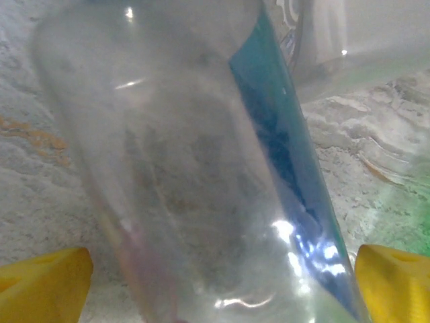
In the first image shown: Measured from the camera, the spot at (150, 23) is 10 centimetres away.
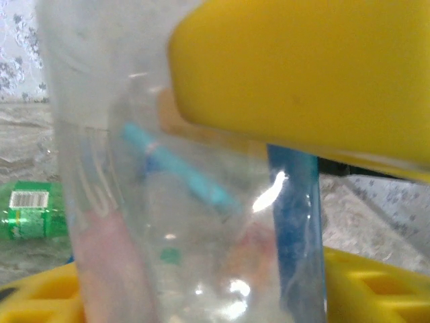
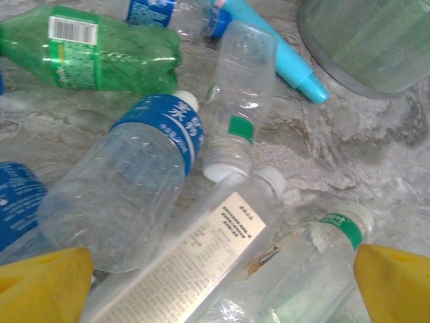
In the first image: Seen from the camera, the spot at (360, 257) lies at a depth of 9 centimetres.
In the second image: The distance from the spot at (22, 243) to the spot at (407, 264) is 63 centimetres.
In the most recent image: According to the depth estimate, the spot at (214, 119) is 23 centimetres from the camera.
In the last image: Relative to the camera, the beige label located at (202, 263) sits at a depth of 16 centimetres.
